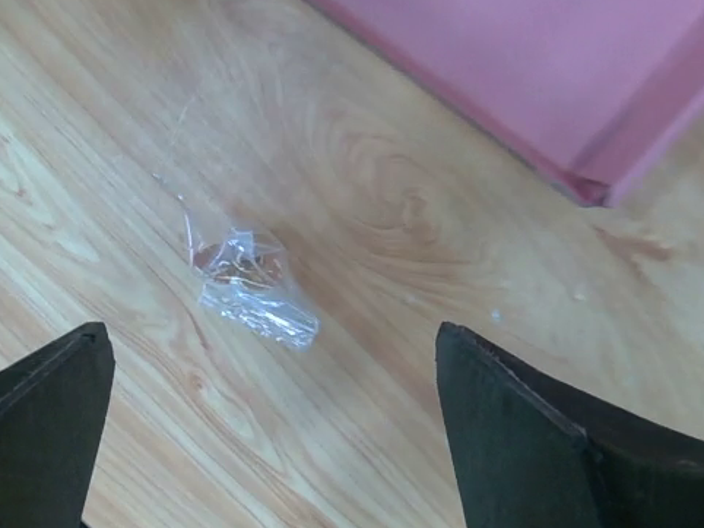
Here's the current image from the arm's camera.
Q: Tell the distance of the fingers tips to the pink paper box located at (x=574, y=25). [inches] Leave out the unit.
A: 5.0
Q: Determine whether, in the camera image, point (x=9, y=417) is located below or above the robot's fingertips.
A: below
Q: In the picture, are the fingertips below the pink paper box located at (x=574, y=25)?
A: yes
